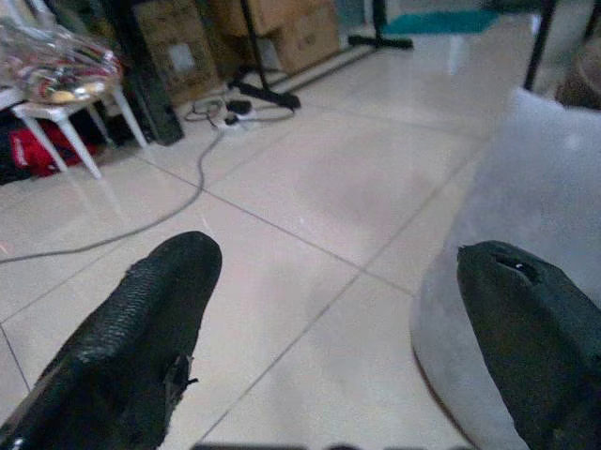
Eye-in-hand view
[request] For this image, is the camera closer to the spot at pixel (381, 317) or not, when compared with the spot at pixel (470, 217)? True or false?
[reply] False
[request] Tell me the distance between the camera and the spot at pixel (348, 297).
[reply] About 724 mm
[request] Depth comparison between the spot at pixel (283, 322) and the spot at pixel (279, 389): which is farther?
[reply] The spot at pixel (283, 322)
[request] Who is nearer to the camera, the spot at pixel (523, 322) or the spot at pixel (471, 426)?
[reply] The spot at pixel (523, 322)
